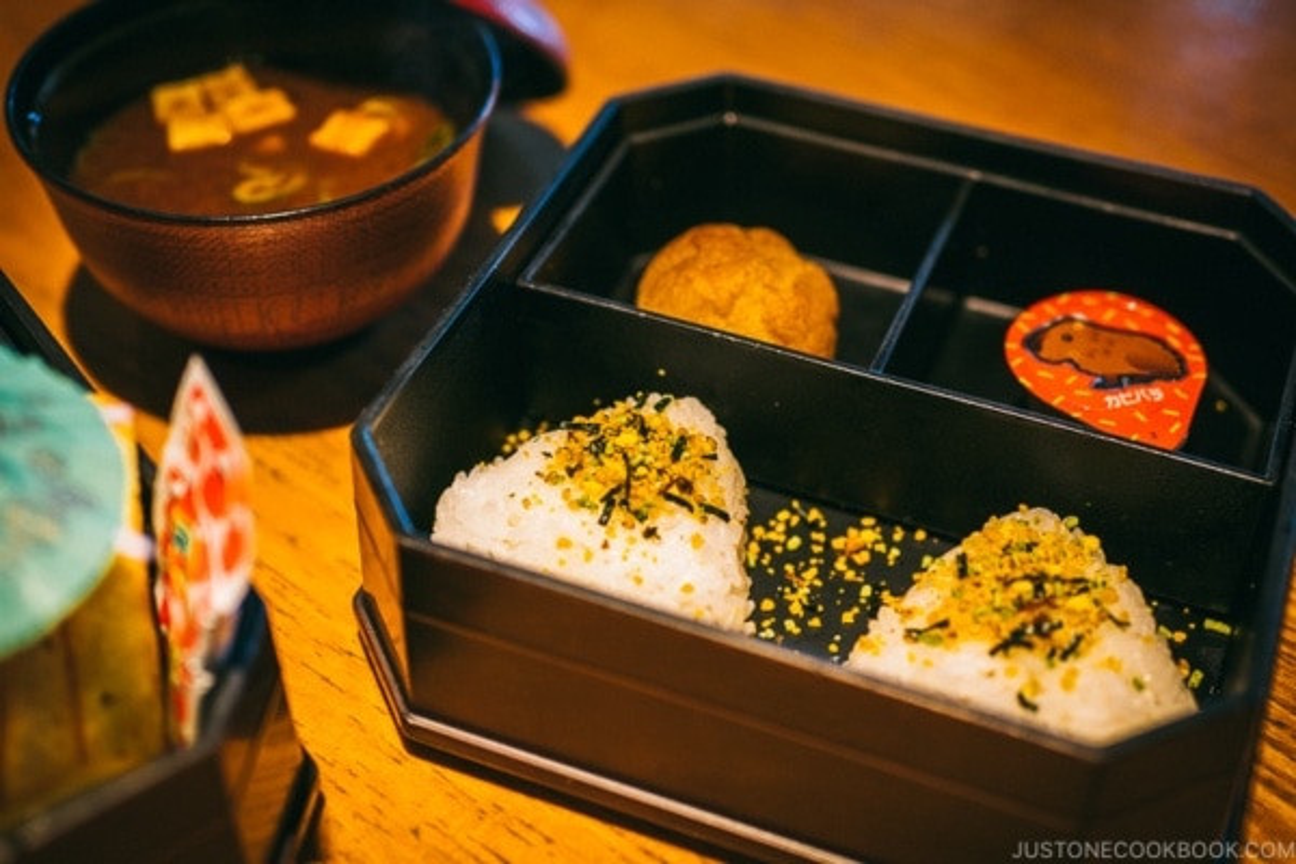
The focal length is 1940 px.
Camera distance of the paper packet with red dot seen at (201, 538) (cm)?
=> Looks like 41.4 cm.
